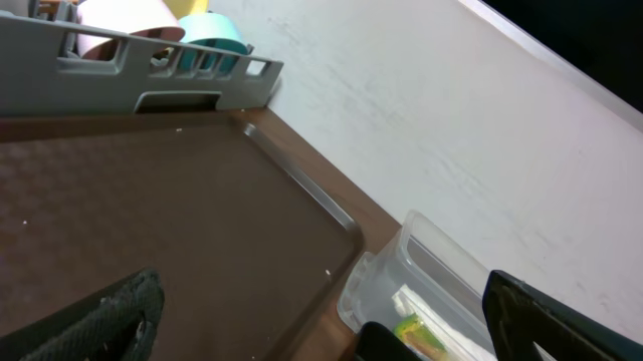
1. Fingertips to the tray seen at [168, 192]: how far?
11.0 in.
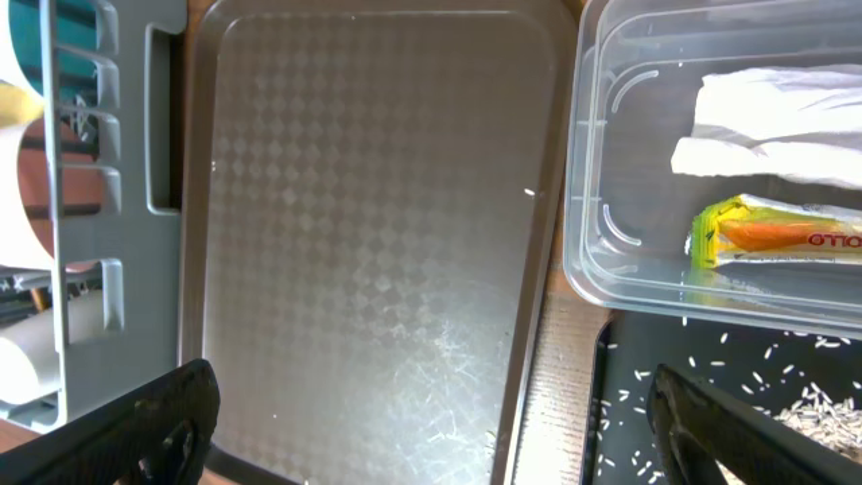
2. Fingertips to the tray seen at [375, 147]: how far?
9.7 in.
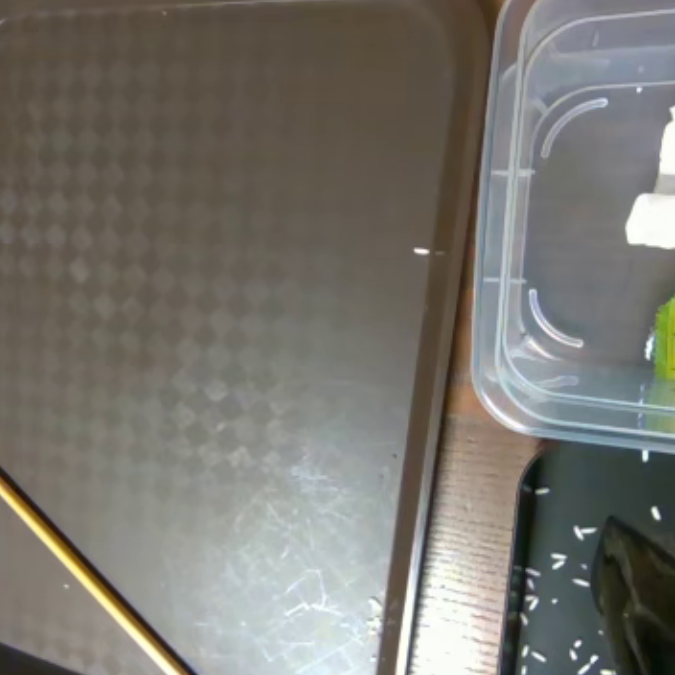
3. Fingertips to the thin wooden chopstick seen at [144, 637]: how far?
11.9 in.
